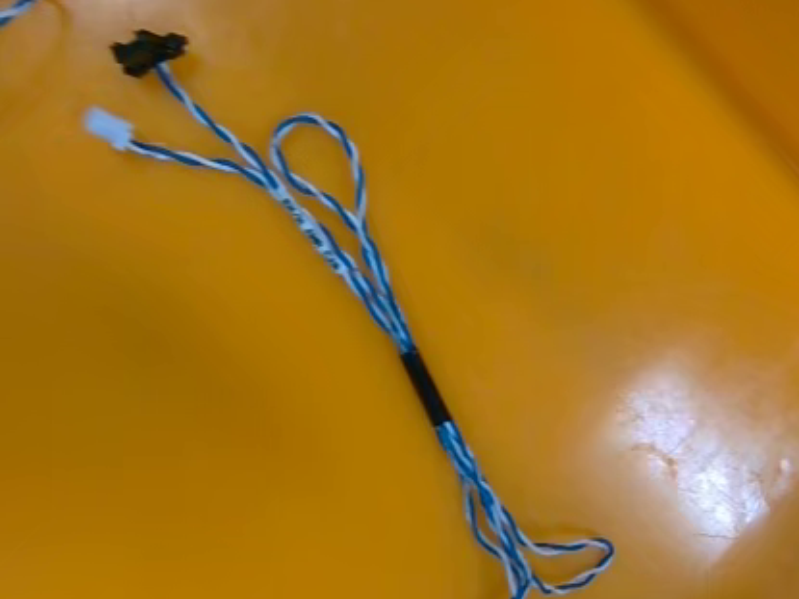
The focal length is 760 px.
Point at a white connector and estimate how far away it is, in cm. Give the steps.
Pixel: (120, 133)
Endpoints: (84, 116), (131, 139)
Span in the image = √((131 − 84)² + (139 − 116)²) = 52 px
Physical span ≈ 1.1 cm
Depth = focal length × physical span / span in the image = 760 × 1.1 / 52 = 16.1 cm
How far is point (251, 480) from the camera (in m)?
0.181
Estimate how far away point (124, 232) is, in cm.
16.6
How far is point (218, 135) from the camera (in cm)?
16.5
